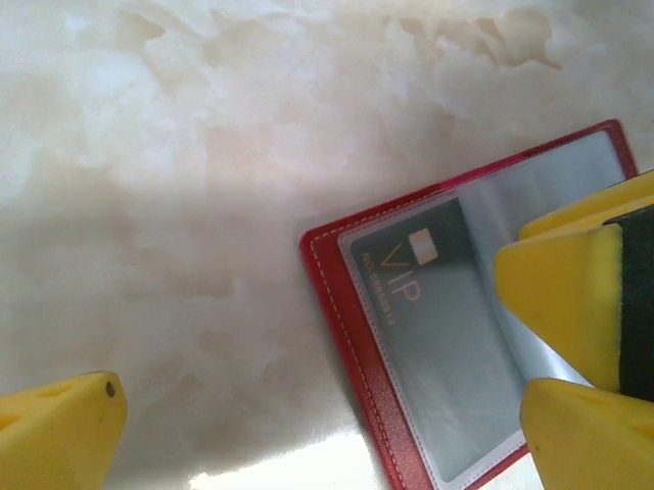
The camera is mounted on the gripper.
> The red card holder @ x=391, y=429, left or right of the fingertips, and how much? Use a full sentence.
The lateral move that lines the hand up with the red card holder @ x=391, y=429 is 2.3 cm right.
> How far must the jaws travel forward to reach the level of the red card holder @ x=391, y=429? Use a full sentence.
Depth-wise, along the approach, the red card holder @ x=391, y=429 lies in front of the fingers by 2.4 cm.
